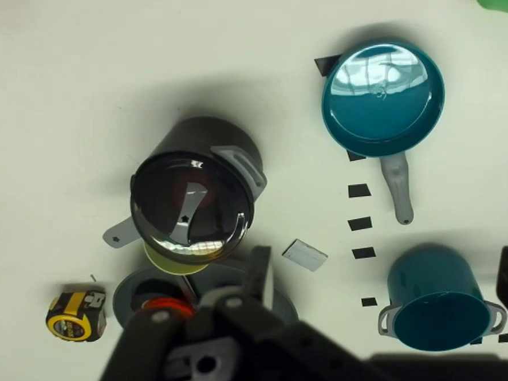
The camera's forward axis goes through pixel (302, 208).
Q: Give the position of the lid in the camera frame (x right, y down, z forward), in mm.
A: (-90, 12, 408)
